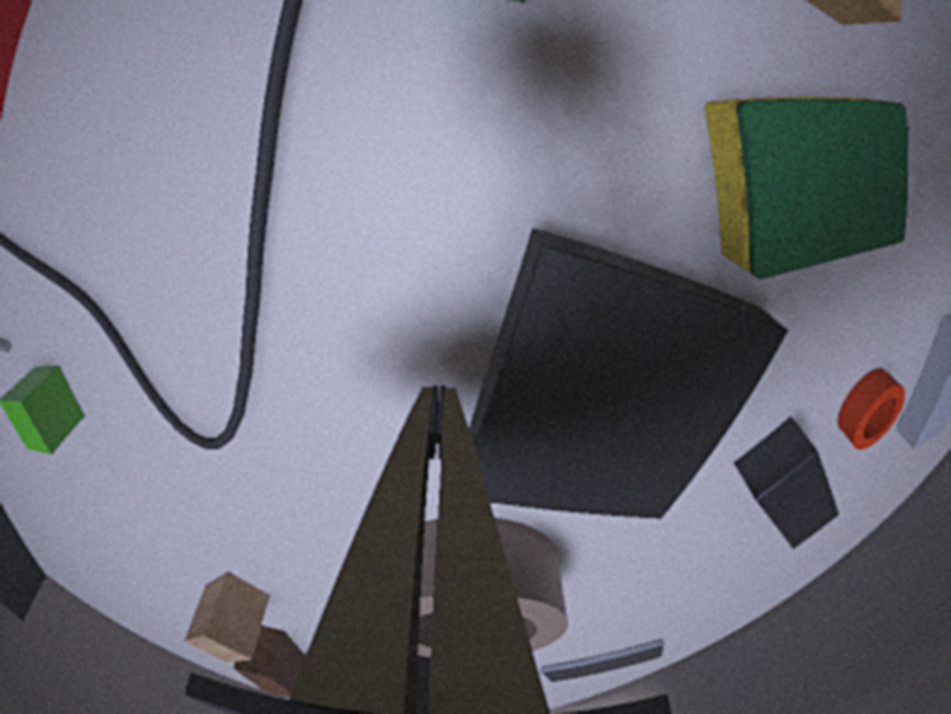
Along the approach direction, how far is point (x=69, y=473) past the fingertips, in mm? 20 millimetres
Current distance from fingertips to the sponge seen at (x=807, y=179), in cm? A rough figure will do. 15 centimetres
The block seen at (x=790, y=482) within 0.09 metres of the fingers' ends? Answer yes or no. no
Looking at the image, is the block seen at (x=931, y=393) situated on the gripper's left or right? right
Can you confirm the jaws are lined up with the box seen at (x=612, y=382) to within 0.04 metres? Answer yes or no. no
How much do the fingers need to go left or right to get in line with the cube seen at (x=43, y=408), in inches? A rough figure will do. left 9 inches
